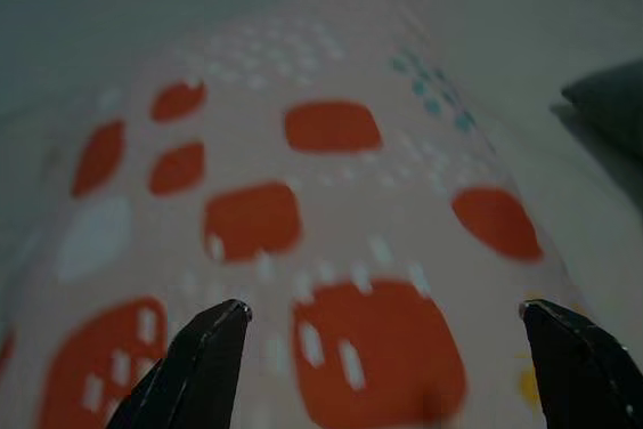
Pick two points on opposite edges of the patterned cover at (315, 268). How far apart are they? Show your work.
True size ~ 30.4 cm
Opposite edges: (30, 268), (563, 268)
Size in the image = 563 - 30 = 533 px
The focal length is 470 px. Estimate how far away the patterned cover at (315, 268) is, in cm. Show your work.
Depth = focal length * true size / size in the image = 470 * 30.4 / 533 = 26.8 cm
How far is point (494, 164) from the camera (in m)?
0.31
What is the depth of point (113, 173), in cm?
29.6
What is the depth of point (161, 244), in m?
0.25
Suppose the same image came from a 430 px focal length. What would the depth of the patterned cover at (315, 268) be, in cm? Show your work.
Depth = focal length * true size / size in the image = 430 * 30.4 / 533 = 24.5 cm
